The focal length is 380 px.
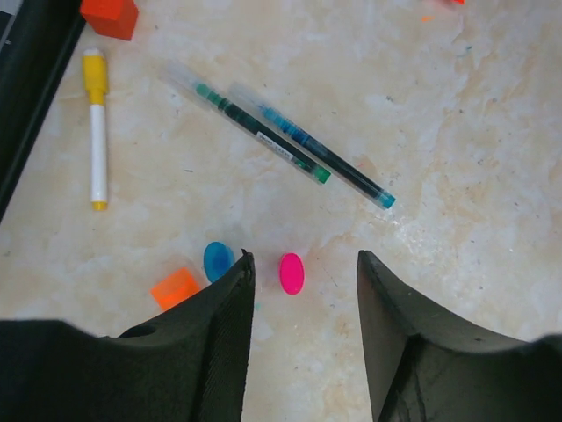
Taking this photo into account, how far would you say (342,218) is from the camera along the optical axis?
0.879ft

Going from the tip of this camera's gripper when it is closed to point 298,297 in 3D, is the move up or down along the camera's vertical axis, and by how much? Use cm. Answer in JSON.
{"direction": "down", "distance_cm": 4.0}

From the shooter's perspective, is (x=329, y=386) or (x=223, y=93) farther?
(x=223, y=93)

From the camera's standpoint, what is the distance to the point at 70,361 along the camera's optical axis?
0.134 feet

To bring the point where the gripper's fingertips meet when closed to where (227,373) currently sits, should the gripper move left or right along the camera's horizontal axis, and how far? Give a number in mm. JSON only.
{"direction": "left", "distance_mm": 25}

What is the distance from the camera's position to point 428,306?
0.090m

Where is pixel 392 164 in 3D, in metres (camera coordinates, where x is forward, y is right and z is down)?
(0.273, 0.082, -0.034)

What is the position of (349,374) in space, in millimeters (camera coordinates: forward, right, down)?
(254, 46, 111)

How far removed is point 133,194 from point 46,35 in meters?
0.115

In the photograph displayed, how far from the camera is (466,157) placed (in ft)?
0.901

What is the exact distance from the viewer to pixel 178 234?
0.872ft

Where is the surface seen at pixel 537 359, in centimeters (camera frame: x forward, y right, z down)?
(3.5, 2.5, 1.5)

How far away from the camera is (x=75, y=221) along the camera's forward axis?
0.266 meters

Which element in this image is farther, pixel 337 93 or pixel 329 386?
pixel 337 93

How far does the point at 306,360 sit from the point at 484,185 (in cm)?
18.0

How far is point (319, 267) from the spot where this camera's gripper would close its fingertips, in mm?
117

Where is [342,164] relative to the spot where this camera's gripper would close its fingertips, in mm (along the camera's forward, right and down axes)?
(116, 32, -52)

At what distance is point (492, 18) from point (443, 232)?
0.179 meters

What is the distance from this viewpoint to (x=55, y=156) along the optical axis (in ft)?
0.892

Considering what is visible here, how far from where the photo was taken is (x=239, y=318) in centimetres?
11.1

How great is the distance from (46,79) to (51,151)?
0.162 ft

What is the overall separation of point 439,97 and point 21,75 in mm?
284

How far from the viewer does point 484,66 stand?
0.284 metres

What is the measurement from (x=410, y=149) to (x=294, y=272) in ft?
0.419
